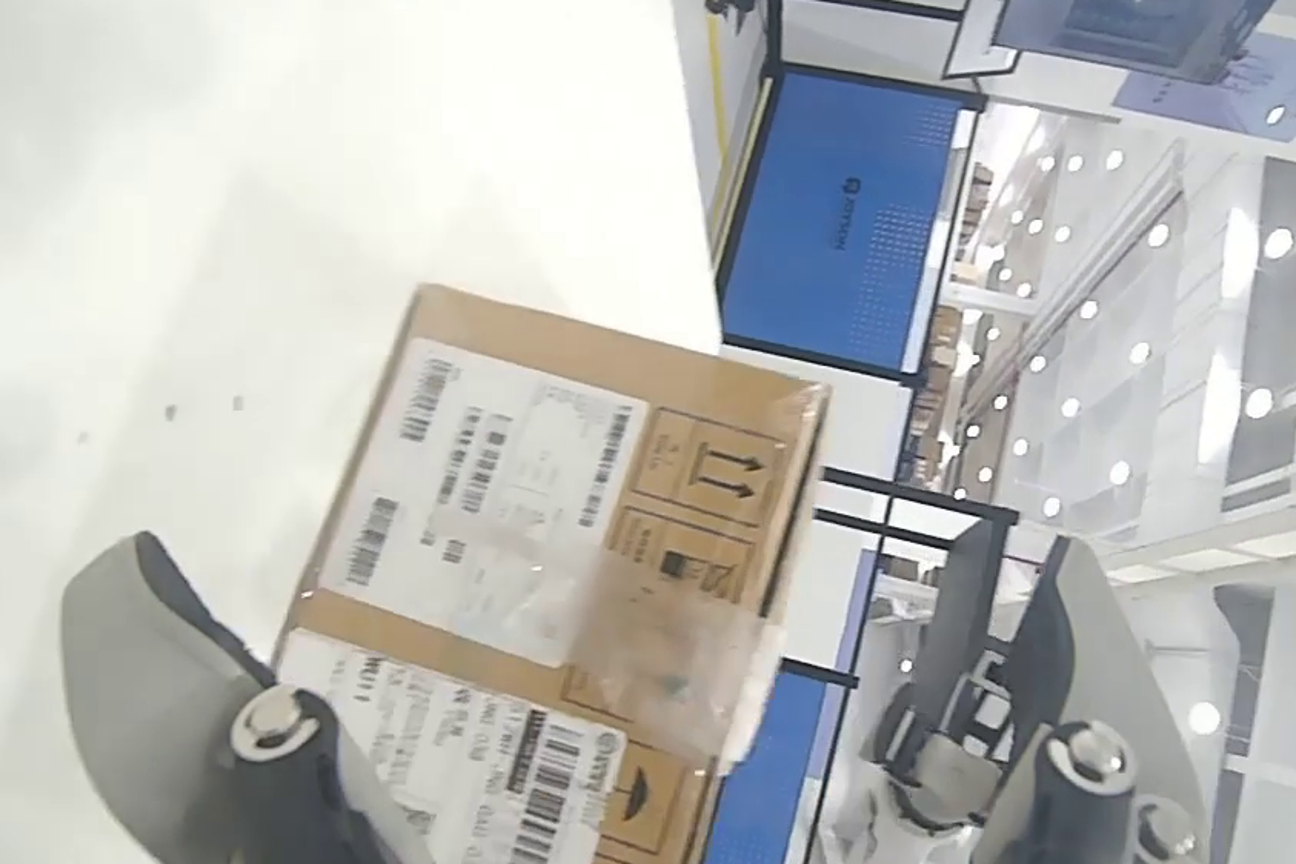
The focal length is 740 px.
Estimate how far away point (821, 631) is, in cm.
323.5
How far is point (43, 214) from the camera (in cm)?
14.4
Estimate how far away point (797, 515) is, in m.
0.261
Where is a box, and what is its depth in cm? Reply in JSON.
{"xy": [543, 584], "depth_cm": 25.8}
